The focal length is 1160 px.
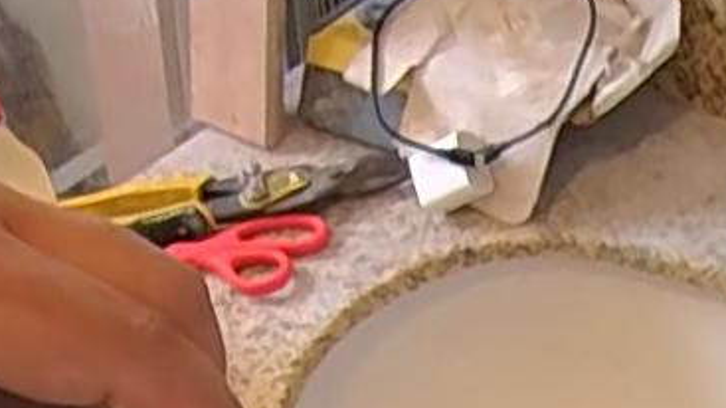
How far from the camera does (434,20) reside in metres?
0.794

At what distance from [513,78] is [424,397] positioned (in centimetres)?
21.8

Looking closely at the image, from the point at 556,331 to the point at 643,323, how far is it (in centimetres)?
5.7

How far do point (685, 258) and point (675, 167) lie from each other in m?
0.093

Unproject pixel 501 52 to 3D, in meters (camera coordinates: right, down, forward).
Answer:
(0.093, -0.102, 0.778)

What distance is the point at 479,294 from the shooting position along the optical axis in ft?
2.460

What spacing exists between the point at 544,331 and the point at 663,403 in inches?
3.57

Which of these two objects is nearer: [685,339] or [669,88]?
[685,339]

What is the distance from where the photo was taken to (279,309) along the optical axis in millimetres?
725

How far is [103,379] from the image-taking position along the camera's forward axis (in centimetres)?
22.0

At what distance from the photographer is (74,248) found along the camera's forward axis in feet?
0.760

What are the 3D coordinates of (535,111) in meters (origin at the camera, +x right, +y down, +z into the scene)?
(0.110, -0.059, 0.737)

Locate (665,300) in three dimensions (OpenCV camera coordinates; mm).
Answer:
(194, 62, 730)

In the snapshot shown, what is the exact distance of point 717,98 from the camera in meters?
0.790

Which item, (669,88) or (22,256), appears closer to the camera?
(22,256)

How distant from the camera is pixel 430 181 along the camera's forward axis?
0.744m

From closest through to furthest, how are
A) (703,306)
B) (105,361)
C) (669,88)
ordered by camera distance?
(105,361)
(703,306)
(669,88)

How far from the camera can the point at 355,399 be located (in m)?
0.765

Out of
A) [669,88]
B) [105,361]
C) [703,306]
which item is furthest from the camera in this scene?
[669,88]

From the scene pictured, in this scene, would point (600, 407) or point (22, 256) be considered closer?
point (22, 256)

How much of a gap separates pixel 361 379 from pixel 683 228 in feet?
0.757

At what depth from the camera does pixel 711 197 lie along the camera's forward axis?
74.2 centimetres

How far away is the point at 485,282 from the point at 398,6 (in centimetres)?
20.4
